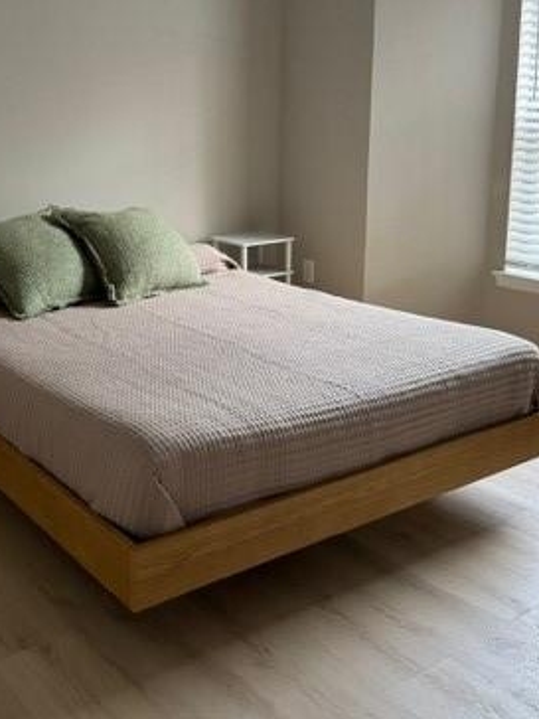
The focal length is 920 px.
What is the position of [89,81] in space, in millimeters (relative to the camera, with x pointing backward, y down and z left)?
(-4013, -1253, 810)

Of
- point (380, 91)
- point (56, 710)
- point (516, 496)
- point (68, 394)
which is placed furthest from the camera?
point (380, 91)

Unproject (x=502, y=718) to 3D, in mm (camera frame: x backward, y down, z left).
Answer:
(-2128, 776, -503)

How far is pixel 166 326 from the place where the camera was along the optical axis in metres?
3.22

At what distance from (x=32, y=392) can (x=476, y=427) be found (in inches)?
53.2

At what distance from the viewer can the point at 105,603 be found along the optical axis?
2.46 meters

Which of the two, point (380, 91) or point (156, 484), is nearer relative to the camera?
point (156, 484)

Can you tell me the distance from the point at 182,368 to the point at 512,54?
2658mm

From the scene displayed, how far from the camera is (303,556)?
277cm

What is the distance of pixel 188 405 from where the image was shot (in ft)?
7.97

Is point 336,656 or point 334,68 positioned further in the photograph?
point 334,68

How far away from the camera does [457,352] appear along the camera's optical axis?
2.96 m

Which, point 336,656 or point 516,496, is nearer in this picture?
point 336,656

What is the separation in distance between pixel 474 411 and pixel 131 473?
1182mm

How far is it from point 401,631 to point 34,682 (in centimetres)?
91

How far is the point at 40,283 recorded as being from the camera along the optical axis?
3.37m

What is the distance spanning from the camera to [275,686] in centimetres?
218

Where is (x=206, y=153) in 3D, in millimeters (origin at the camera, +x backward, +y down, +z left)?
(-4517, -1033, 315)

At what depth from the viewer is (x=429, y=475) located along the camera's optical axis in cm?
275

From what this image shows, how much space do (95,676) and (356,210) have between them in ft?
9.32

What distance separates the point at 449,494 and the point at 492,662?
965 millimetres

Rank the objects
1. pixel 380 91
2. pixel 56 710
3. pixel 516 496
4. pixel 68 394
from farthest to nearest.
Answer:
1. pixel 380 91
2. pixel 516 496
3. pixel 68 394
4. pixel 56 710

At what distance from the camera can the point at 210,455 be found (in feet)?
7.39
